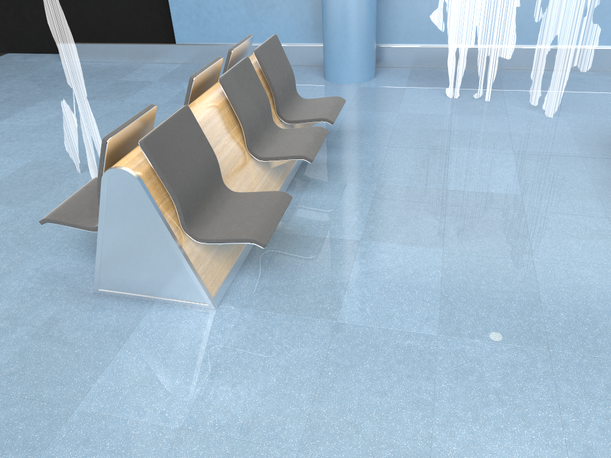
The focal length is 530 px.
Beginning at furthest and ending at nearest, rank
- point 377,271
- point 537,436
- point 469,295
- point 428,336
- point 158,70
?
point 158,70 → point 377,271 → point 469,295 → point 428,336 → point 537,436

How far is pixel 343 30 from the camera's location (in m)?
5.55

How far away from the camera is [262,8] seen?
6340 mm

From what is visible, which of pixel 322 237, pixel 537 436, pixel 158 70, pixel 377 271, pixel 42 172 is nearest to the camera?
pixel 537 436

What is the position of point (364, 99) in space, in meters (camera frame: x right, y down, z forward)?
(0.61, -1.32, 5.40)

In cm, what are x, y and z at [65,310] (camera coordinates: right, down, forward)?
(-127, 43, 282)

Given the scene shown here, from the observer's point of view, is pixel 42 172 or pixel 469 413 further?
pixel 42 172

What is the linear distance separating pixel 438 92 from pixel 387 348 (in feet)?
12.2

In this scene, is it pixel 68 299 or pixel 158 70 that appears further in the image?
pixel 158 70

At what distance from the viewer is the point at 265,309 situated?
8.98ft

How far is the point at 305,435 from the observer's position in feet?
6.87

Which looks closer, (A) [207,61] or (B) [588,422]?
(B) [588,422]

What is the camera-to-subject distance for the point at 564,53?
14.5 feet

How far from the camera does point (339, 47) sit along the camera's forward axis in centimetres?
566

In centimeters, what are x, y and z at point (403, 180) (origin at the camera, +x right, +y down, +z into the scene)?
(71, -36, 386)

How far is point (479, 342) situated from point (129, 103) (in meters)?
4.59

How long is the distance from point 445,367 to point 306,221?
1.42 m

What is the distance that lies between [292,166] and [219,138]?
0.97 m

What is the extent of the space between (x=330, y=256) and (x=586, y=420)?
153cm

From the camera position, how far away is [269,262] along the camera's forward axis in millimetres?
3091

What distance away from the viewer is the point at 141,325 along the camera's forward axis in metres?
2.69

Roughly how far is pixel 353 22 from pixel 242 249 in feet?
11.1

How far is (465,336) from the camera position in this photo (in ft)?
8.21
